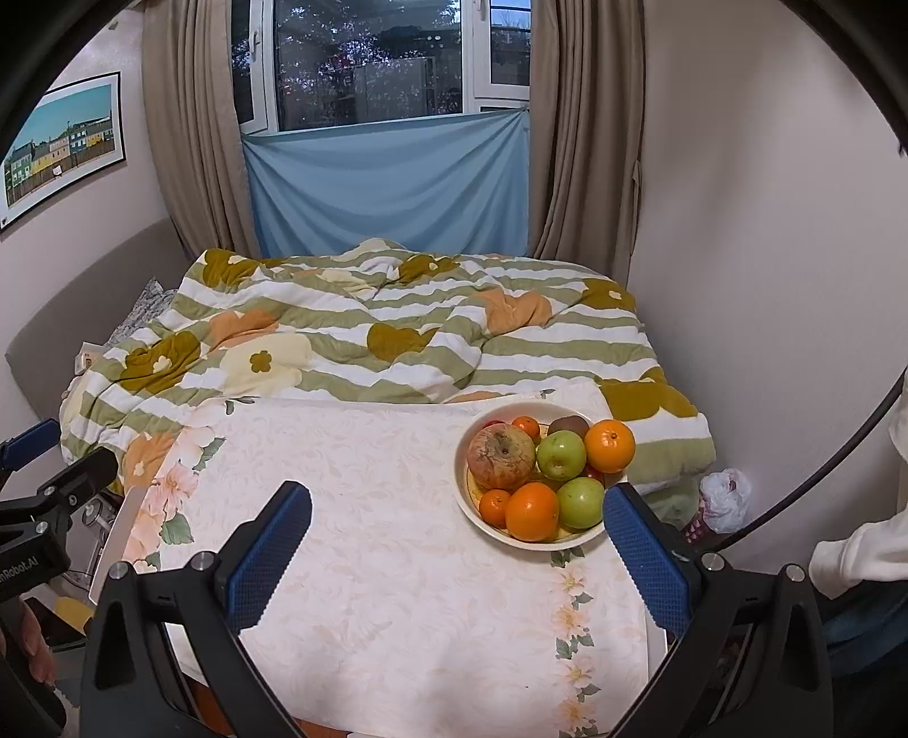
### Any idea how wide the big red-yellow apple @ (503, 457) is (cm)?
about 7.1 cm

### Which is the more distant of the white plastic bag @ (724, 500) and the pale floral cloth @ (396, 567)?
the white plastic bag

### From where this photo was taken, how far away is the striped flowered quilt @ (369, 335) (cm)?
about 85.7 cm

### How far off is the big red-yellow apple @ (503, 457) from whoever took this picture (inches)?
about 13.5 in

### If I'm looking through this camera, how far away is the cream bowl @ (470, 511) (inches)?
about 13.0 in

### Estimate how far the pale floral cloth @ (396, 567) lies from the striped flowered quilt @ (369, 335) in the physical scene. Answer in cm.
about 64.4 cm

